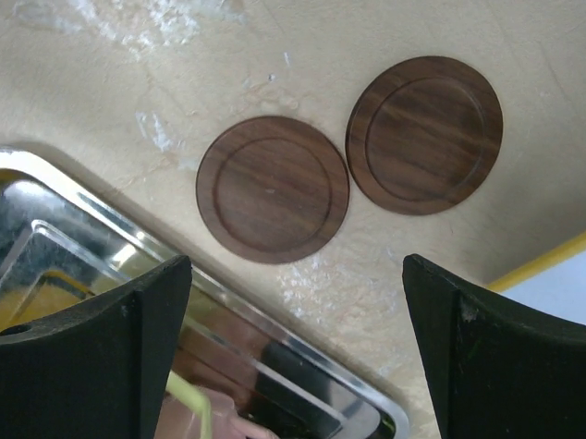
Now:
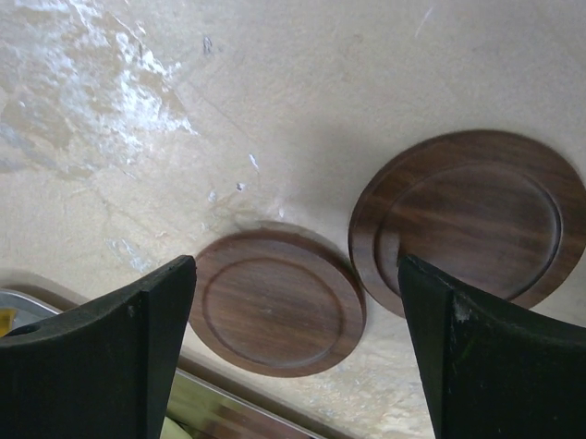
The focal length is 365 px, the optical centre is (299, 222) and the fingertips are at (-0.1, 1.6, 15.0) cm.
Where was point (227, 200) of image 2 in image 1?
[258, 88]
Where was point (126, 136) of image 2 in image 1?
[188, 19]
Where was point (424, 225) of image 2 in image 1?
[402, 123]
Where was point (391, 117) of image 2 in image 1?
[388, 40]
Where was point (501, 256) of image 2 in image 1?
[449, 154]
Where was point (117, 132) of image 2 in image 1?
[182, 14]
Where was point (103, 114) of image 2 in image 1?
out of view
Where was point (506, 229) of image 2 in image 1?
[454, 133]
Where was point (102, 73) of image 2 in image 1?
out of view
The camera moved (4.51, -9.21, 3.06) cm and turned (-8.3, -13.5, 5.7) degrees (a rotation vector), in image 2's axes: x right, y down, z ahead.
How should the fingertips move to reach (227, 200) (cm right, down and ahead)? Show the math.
Same point in image 1: (258, 88)
Lens distortion: small
Without the rotation = (258, 88) rotated by (8.3, 13.5, -5.7) degrees = (328, 25)
Parallax in y = 25 - 200 = -175 px
Pixels from centre = 25 - 222 = -197 px
Depth = (focal length * move down - pixels from centre * move ahead) / parallax = (365 * (-9.21) - (-197) * 3.06) / (-175) = (-3361.65 - (-602.82)) / (-175) = -2758.83 / (-175) = 15.8 cm
Right of the camera = (x - centre x) * depth / focal length = (227 - 299) * 15.8 / 365 = -3.1 cm
Down from the camera = (y - centre y) * depth / focal length = (200 - 222) * 15.8 / 365 = -1.0 cm
Offset = (right, down, depth) - fingertips = (-3.1, -1.0, 15.8) - (-0.1, 1.6, 15.0) = (-3.0, -2.6, 0.8) cm
Between the fingers? no
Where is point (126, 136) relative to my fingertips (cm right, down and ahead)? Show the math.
Same point in image 1: (188, 19)
Lens distortion: small
Without the rotation = (188, 19) rotated by (8.3, 13.5, -5.7) degrees = (248, -35)
Parallax in y = -35 - 136 = -171 px
Pixels from centre = -35 - 222 = -257 px
Depth = (focal length * move down - pixels from centre * move ahead) / parallax = (365 * (-9.21) - (-257) * 3.06) / (-171) = (-3361.65 - (-786.42)) / (-171) = -2575.23 / (-171) = 15.1 cm
Right of the camera = (x - centre x) * depth / focal length = (126 - 299) * 15.1 / 365 = -7.2 cm
Down from the camera = (y - centre y) * depth / focal length = (136 - 222) * 15.1 / 365 = -3.6 cm
Offset = (right, down, depth) - fingertips = (-7.2, -3.6, 15.1) - (-0.1, 1.6, 15.0) = (-7.1, -5.2, 0.1) cm
Between the fingers? no
